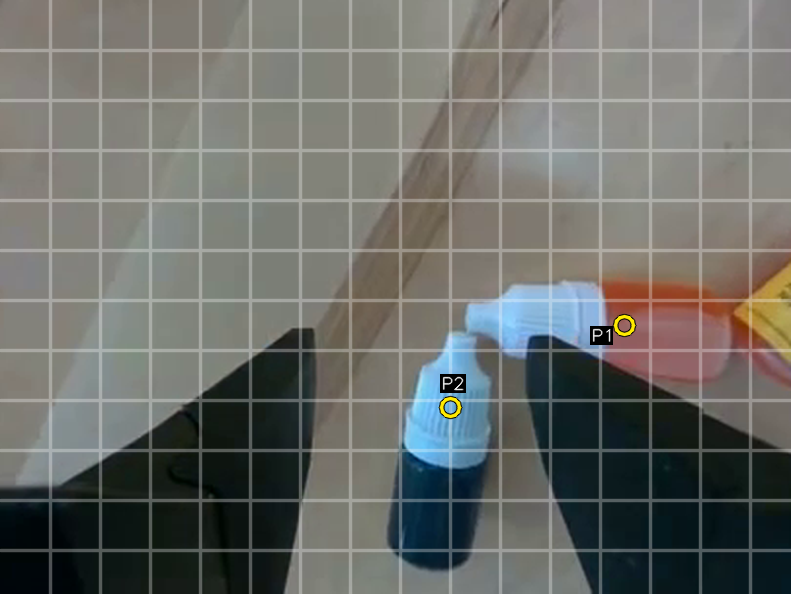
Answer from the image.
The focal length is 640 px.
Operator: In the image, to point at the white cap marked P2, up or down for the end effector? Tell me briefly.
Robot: Move the hand down.
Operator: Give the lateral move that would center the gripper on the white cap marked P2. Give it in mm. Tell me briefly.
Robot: It's 6 mm to the right.
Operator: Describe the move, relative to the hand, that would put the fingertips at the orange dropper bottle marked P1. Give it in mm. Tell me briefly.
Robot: The move is 38 mm to the right, 2 mm up and 9 mm forward.
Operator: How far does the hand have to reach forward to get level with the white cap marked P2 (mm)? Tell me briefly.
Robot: 9 mm along the approach axis.
